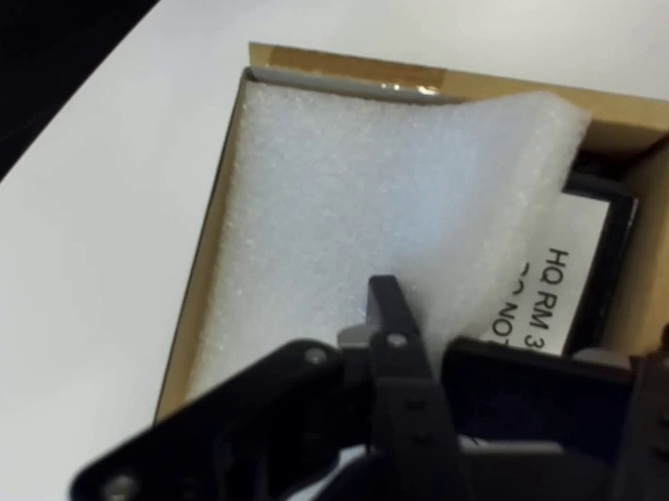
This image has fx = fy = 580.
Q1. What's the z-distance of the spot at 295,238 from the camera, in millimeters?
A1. 192 millimeters.

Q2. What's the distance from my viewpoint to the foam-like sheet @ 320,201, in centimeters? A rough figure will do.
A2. 19 centimeters.

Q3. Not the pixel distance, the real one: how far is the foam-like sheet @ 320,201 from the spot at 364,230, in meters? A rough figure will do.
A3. 0.02 meters.

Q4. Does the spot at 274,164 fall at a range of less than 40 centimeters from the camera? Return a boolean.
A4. True

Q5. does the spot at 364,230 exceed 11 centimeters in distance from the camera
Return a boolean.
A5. True

